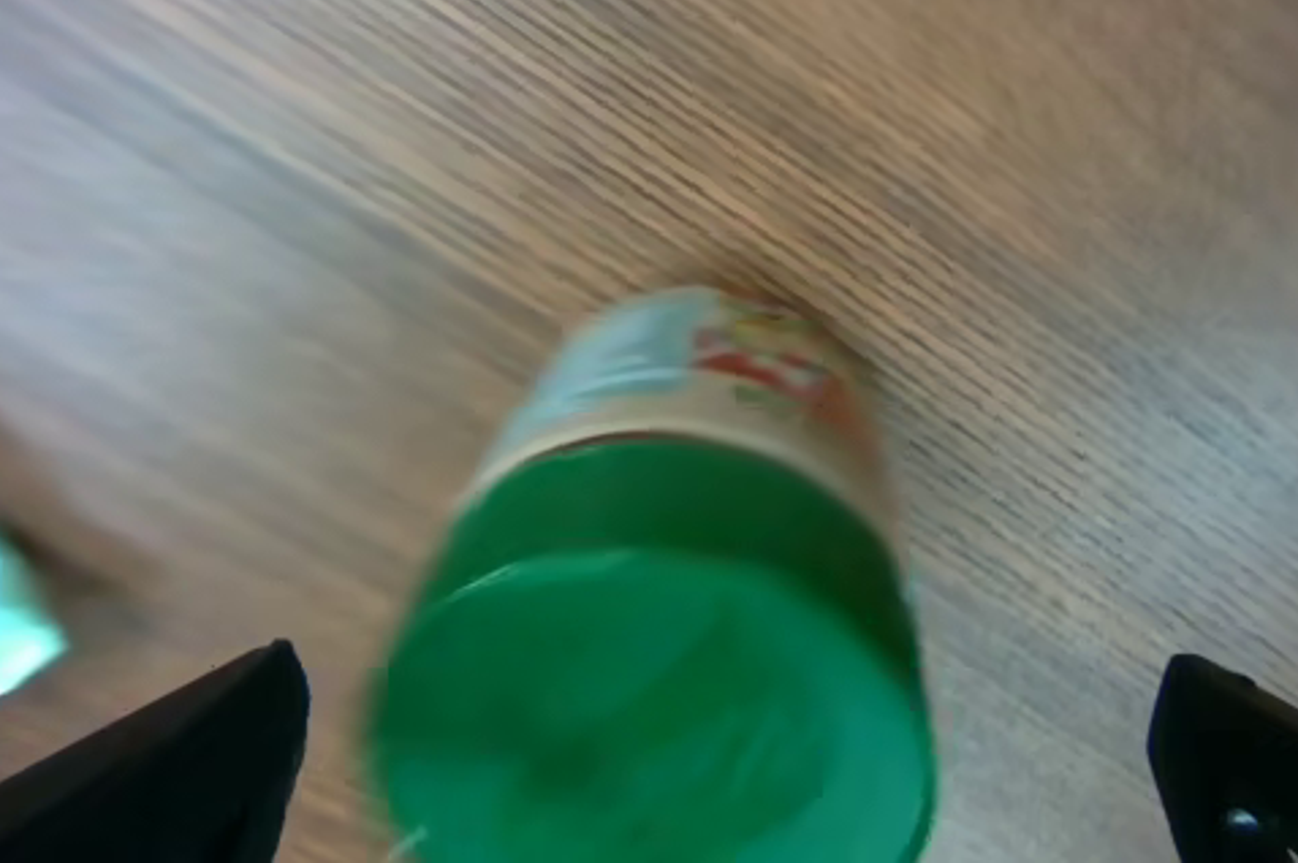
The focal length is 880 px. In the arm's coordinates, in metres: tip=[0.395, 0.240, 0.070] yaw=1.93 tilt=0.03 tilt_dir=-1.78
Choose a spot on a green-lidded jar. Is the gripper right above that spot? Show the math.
Green-lidded jar: at (655, 709)
Going straight down, the gripper lands at: (726, 694)
Gap right in the picture ≈ -0.007 m
Gap up in the picture ≈ 0.005 m
Picture right, in the arm's axes = (cos(yaw), sin(yaw)) = (cos(1.93), sin(1.93)) = (-0.352, 0.936)
Picture up, in the arm's axes = (-sin(yaw), cos(yaw)) = (-0.936, -0.352)
Move = gap right * picture right + gap up * picture up = -0.007 * (-0.352, 0.936) + 0.005 * (-0.936, -0.352) = (-0.002, -0.008) m
Target = tip + move = (0.395, 0.240) + (-0.002, -0.008) = (0.393, 0.232) m
Distance to move = sqrt((-0.002)^2 + (-0.008)^2) = 0.008 m
Lined up (within 0.02 m)? 0.008 < 0.02, so yes
